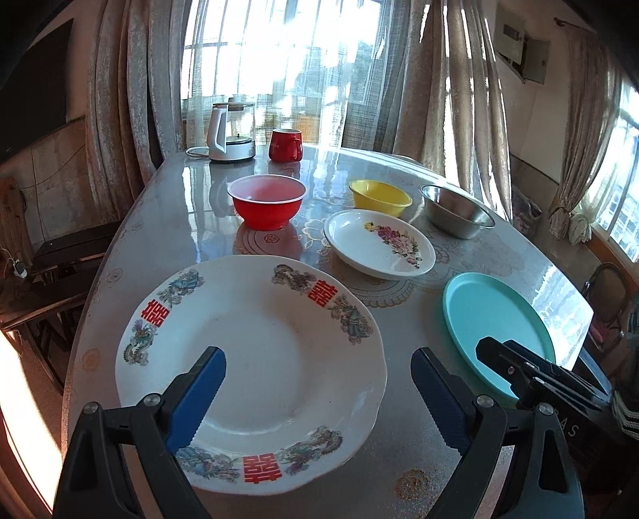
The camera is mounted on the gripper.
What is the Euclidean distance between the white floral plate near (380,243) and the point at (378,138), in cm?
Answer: 105.9
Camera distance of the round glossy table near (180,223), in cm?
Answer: 32.6
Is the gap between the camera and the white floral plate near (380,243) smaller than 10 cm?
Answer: no
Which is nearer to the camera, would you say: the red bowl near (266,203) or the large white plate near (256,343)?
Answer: large white plate
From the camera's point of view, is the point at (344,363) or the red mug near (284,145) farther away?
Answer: red mug near (284,145)
